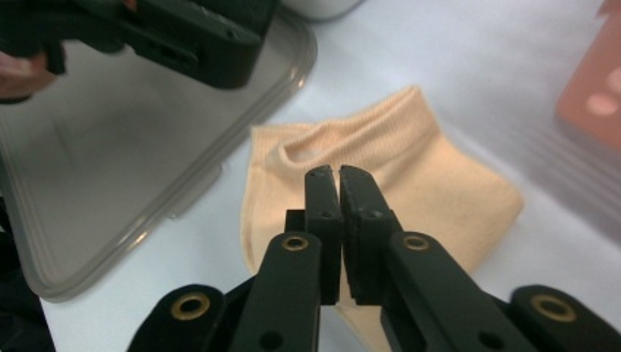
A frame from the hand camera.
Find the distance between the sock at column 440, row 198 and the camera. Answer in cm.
11.3cm

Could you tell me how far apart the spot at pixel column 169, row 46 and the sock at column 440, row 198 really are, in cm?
10.5cm

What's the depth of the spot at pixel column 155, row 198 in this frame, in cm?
19.1cm

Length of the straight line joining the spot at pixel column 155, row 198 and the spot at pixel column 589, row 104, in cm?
21.4cm

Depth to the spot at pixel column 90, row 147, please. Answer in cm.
22.7cm

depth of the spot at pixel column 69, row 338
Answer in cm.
18.0cm

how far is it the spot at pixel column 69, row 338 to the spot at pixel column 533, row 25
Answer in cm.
30.0cm

